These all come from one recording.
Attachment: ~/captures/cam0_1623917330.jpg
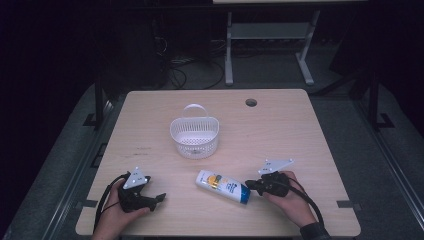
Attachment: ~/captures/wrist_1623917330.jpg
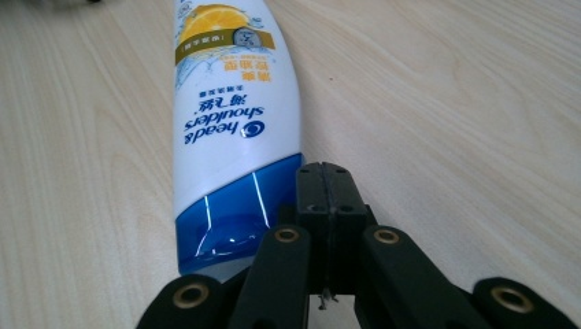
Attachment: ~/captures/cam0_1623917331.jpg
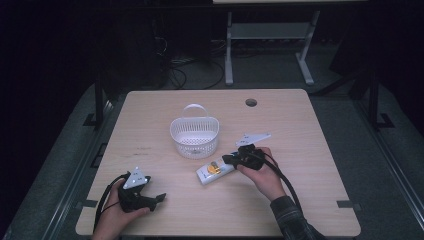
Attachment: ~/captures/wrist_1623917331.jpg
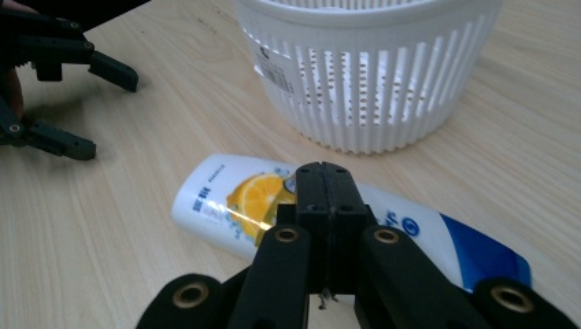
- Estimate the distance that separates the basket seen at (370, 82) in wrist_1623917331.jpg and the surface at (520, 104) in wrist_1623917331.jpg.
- 129 millimetres
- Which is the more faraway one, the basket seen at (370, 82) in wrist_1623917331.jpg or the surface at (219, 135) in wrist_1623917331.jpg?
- the surface at (219, 135) in wrist_1623917331.jpg
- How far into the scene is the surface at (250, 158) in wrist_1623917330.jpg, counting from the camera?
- 117 millimetres
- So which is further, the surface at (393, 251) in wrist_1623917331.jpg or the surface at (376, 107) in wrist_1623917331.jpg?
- the surface at (376, 107) in wrist_1623917331.jpg
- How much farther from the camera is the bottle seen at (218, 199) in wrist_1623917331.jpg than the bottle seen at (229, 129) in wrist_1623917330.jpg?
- 36 millimetres
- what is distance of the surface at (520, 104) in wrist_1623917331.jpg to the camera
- 200 millimetres
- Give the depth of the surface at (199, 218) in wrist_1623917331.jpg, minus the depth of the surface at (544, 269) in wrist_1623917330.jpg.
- 47 millimetres
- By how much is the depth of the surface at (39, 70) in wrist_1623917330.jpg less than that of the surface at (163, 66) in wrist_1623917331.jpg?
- 99 millimetres
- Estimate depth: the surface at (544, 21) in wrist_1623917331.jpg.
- 243 millimetres
